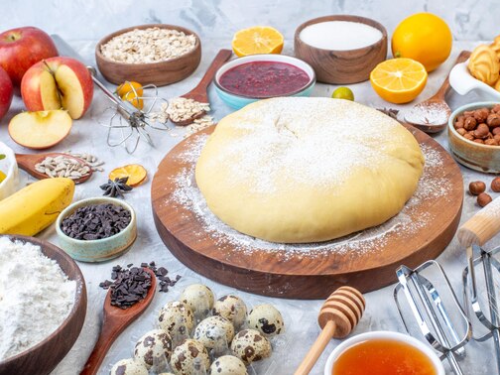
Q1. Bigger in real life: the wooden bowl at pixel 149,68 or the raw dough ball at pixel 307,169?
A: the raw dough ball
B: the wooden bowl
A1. A

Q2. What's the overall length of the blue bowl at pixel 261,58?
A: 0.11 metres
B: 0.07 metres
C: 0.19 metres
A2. A

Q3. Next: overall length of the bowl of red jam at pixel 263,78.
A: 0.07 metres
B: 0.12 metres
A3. B

